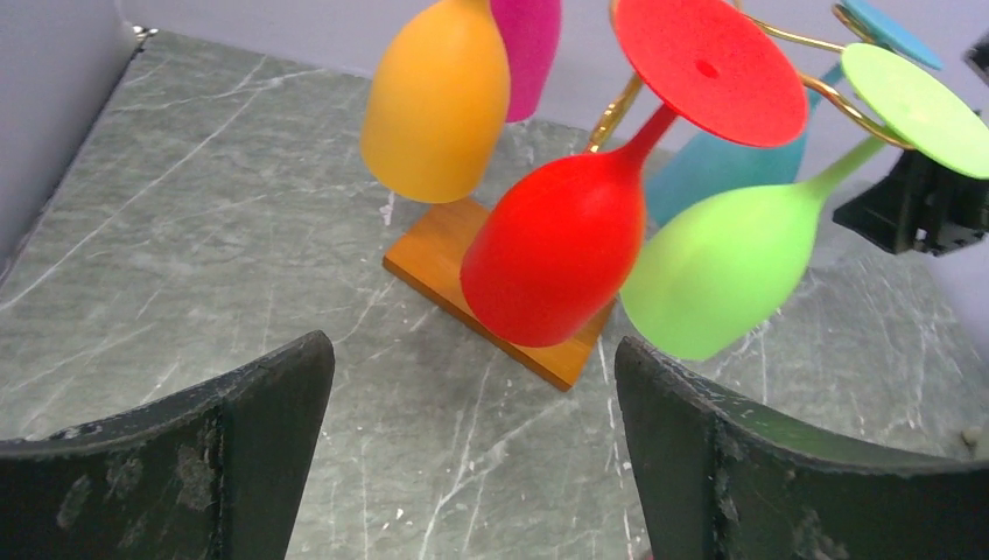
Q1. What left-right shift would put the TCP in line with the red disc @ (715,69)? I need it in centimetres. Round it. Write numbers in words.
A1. Eight centimetres right

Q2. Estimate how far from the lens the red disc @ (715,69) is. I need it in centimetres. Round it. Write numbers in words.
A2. Seventeen centimetres

